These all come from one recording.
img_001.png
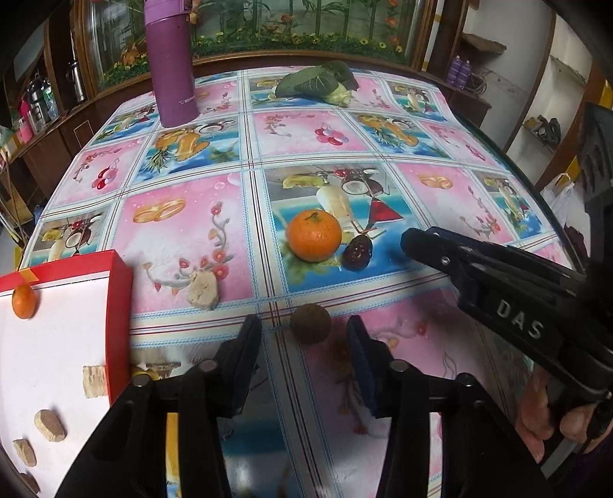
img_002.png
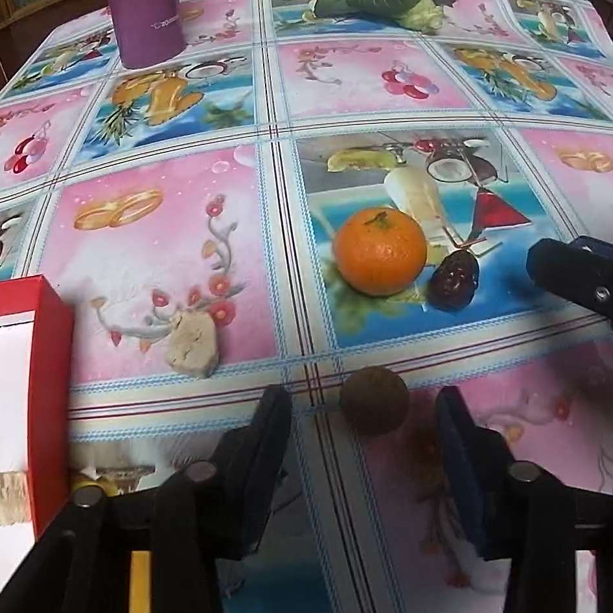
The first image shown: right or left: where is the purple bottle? Left
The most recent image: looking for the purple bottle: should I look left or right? Left
